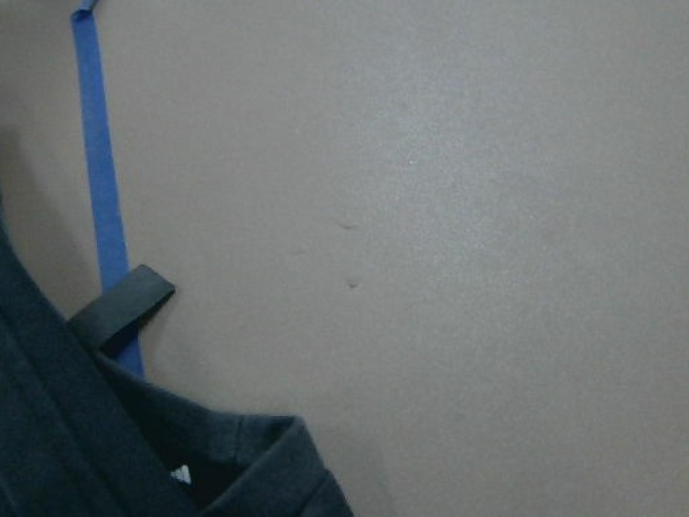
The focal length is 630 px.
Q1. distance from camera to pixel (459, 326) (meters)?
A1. 0.191 m, roughly.

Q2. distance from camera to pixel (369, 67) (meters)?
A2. 0.240 m, roughly.

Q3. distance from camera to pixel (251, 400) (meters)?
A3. 0.185 m, roughly.

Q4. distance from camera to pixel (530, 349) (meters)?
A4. 0.186 m, roughly.

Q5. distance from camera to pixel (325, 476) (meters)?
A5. 0.167 m, roughly.

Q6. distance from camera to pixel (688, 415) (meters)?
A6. 0.174 m, roughly.

